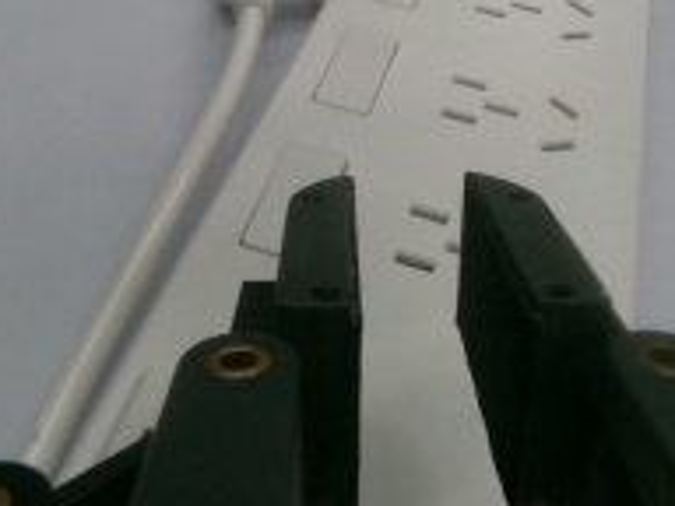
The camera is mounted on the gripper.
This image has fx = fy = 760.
depth of the white power strip at (472, 128): 6.8 in.
front-most of the spot at (254, 114), the spot at (300, 96): The spot at (300, 96).
depth to the spot at (219, 138): 7.0 in.
